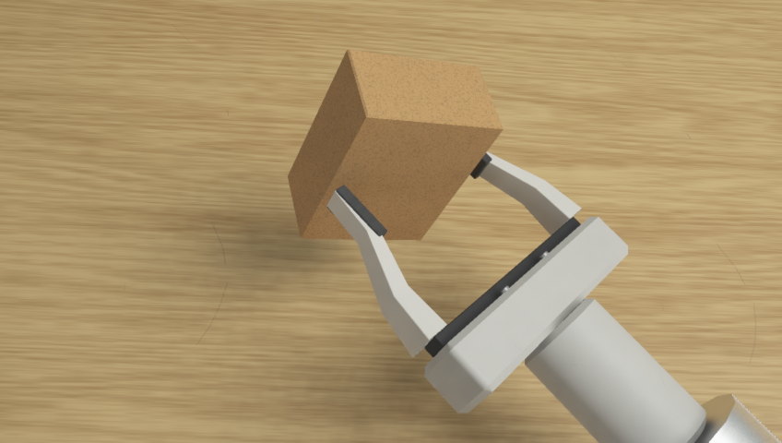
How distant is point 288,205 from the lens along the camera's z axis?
50.6cm

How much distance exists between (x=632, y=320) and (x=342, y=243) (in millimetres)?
181

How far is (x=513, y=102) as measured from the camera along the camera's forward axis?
56.8 cm

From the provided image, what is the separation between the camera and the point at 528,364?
0.36 metres

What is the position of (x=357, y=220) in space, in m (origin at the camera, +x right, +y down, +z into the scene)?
(-0.015, -0.001, 0.352)

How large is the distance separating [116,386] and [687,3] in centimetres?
51.0

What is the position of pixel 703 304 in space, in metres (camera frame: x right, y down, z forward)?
(0.191, 0.050, 0.490)

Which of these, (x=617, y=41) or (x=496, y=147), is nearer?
(x=496, y=147)

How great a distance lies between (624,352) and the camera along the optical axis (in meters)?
0.34

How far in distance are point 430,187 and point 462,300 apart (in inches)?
4.48

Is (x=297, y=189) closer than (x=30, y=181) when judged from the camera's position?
Yes

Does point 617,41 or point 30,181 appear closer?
point 30,181

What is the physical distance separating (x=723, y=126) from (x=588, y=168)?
0.11 meters

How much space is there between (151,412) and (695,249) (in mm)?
343

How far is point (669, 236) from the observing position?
1.691 feet

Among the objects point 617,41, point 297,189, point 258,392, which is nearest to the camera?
point 297,189

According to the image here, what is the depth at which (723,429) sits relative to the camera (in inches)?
12.75

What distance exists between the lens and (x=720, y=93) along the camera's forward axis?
23.16 inches

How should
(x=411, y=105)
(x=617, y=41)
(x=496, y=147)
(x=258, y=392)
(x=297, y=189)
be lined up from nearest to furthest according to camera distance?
(x=411, y=105)
(x=297, y=189)
(x=258, y=392)
(x=496, y=147)
(x=617, y=41)

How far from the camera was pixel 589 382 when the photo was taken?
1.122 feet

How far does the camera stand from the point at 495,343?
33.0 centimetres

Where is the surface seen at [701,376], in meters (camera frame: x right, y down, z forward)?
(0.180, 0.089, 0.464)

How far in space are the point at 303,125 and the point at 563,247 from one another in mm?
229
